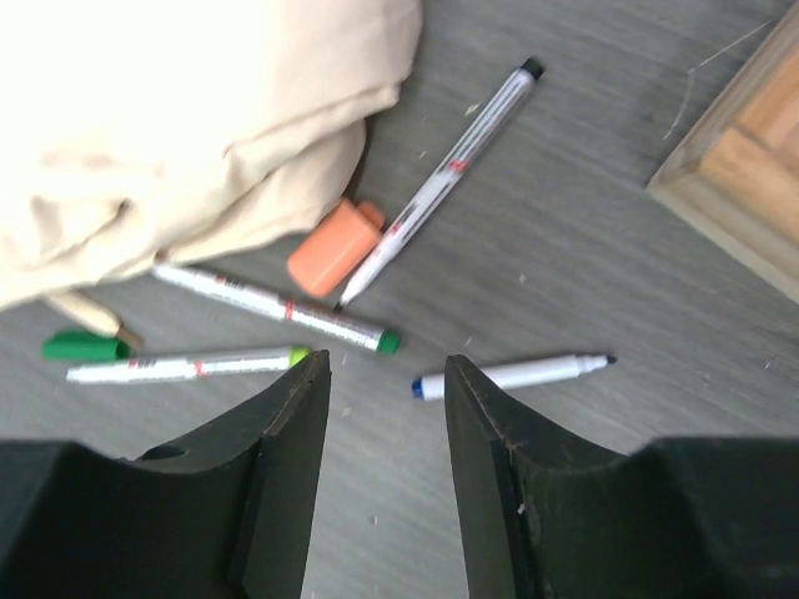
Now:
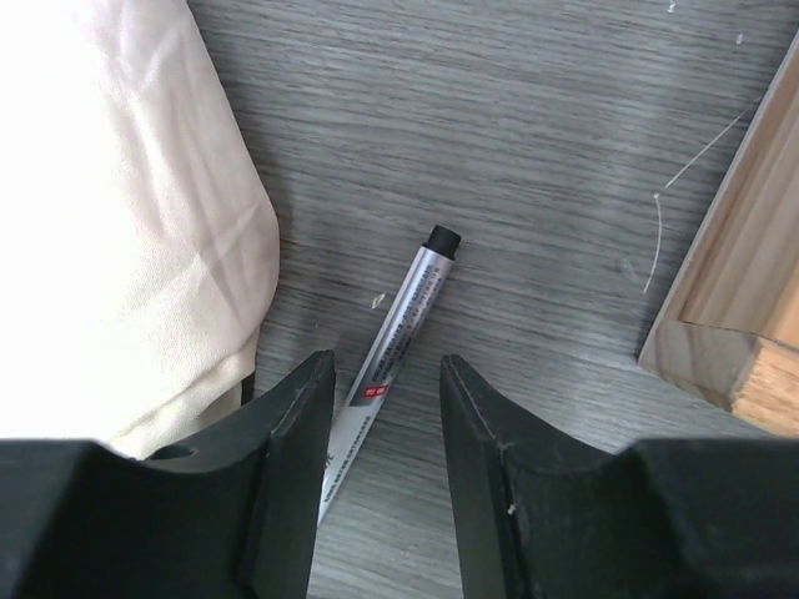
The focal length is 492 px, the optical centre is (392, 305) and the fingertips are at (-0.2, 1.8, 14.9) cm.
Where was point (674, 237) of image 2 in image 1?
[696, 103]
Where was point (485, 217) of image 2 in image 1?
[563, 62]
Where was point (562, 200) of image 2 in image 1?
[622, 60]
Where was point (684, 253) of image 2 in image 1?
[699, 116]
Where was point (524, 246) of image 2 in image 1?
[586, 89]
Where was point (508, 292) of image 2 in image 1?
[565, 120]
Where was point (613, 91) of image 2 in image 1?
out of view
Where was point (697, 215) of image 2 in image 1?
[717, 89]
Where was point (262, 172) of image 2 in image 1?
out of view
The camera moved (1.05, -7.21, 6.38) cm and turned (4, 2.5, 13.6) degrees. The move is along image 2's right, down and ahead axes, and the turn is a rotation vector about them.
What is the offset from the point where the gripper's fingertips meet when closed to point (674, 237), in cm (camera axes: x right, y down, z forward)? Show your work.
Same point in image 1: (696, 103)
Lens distortion: small
Without the rotation = (696, 103) rotated by (-4, -2.5, -13.6) degrees = (610, 87)
Parallax in y = 87 - 237 = -150 px
Pixels from centre = 87 - 305 = -218 px
Depth = (focal length * move down - pixels from centre * move ahead) / parallax = (492 * (-7.21) - (-218) * 6.38) / (-150) = (-3547.32 - (-1390.84)) / (-150) = -2156.48 / (-150) = 14.4 cm
Right of the camera = (x - centre x) * depth / focal length = (674 - 392) * 14.4 / 492 = 8.3 cm
Down from the camera = (y - centre y) * depth / focal length = (237 - 305) * 14.4 / 492 = -2.0 cm
Offset = (right, down, depth) - fingertips = (8.3, -2.0, 14.4) - (-0.2, 1.8, 14.9) = (8.5, -3.8, -0.5) cm
Between the fingers? no
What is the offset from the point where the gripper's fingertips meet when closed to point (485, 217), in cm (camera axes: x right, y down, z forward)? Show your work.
Same point in image 1: (563, 62)
Lens distortion: small
Without the rotation = (563, 62) rotated by (-4, -2.5, -13.6) degrees = (479, 77)
Parallax in y = 77 - 217 = -140 px
Pixels from centre = 77 - 305 = -228 px
Depth = (focal length * move down - pixels from centre * move ahead) / parallax = (492 * (-7.21) - (-228) * 6.38) / (-140) = (-3547.32 - (-1454.64)) / (-140) = -2092.68 / (-140) = 14.9 cm
Right of the camera = (x - centre x) * depth / focal length = (485 - 392) * 14.9 / 492 = 2.8 cm
Down from the camera = (y - centre y) * depth / focal length = (217 - 305) * 14.9 / 492 = -2.7 cm
Offset = (right, down, depth) - fingertips = (2.8, -2.7, 14.9) - (-0.2, 1.8, 14.9) = (3.0, -4.5, 0.0) cm
Between the fingers? no
